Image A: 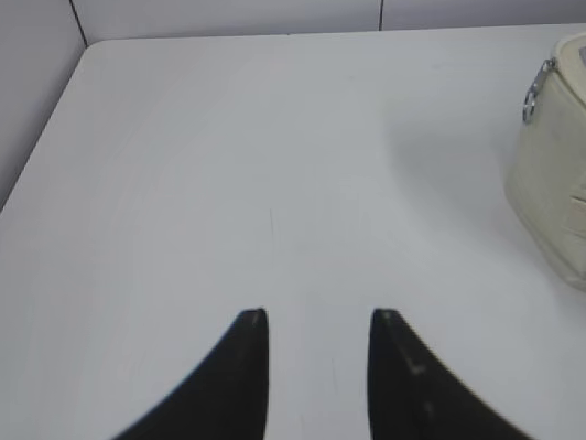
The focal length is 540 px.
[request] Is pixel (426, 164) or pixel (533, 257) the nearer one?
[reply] Pixel (533, 257).
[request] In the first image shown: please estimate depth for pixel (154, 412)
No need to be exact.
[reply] Around 0.08 meters.
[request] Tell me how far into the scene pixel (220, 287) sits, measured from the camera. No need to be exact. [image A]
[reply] Around 0.44 meters.
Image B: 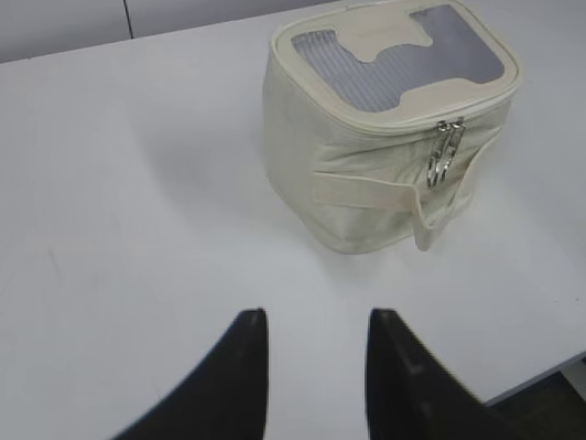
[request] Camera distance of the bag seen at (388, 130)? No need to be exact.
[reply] Around 0.36 meters.
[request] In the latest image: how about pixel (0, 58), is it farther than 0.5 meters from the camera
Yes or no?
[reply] Yes.
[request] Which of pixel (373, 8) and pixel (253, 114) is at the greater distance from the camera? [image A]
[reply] Pixel (373, 8).
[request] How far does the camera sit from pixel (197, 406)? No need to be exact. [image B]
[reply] Around 0.08 meters.
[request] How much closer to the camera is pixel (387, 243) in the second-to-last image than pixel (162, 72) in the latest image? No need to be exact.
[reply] 0.19 meters.
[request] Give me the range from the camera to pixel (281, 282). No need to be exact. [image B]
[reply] Around 0.44 meters.
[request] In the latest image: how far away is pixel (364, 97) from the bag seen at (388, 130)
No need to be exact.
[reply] Around 0.03 meters.
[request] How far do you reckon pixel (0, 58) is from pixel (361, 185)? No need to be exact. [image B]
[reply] Around 0.51 meters.
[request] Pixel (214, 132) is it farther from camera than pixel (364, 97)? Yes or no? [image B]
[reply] Yes.
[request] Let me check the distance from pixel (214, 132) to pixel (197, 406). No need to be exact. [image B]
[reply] Around 0.51 meters.
